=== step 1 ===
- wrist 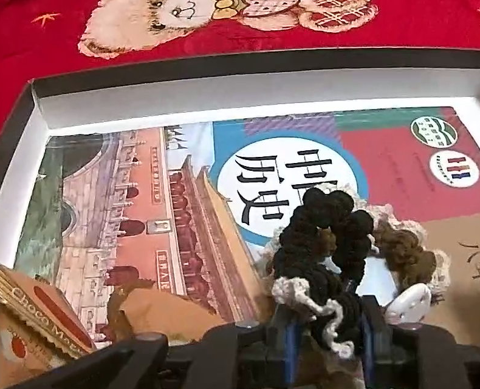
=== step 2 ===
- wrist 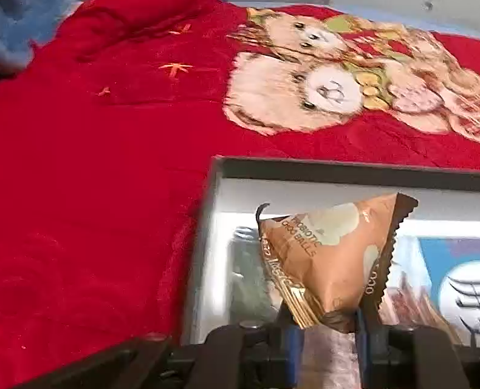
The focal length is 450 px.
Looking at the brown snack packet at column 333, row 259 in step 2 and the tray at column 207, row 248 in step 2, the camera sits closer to the brown snack packet.
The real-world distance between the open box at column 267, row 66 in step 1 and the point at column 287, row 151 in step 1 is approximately 61 mm.
